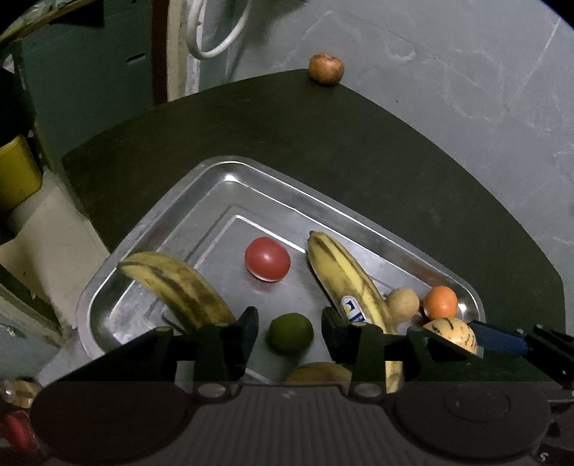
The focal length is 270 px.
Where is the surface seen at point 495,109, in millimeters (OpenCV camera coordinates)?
(341, -229, 295)

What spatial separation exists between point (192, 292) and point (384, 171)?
267mm

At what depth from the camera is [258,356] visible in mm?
166

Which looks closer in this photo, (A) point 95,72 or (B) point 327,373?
(B) point 327,373

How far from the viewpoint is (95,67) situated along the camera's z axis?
1.773ft

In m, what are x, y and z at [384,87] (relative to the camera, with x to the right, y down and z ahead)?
(0.176, -0.300, 0.407)

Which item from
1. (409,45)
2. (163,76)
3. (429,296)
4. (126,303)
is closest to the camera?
(126,303)

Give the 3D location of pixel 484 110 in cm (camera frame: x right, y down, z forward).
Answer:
(32.5, -23.1, 31.1)

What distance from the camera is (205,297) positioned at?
150mm

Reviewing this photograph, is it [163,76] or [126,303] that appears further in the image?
[163,76]

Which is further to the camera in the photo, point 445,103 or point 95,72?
point 95,72

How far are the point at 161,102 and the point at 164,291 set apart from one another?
2.408ft

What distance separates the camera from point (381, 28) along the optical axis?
1.075 feet

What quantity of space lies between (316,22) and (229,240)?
48.8 cm

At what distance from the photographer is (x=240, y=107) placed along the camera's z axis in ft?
1.04

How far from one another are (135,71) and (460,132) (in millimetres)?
1029

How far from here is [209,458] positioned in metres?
0.04

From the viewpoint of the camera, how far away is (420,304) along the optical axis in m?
0.22

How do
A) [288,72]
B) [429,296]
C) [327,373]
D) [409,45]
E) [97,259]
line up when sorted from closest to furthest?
1. [327,373]
2. [429,296]
3. [409,45]
4. [288,72]
5. [97,259]

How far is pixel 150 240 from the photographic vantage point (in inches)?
7.08

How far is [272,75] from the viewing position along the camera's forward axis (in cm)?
40.3

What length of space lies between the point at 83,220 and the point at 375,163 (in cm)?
122.7

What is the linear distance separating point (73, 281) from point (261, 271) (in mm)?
1061
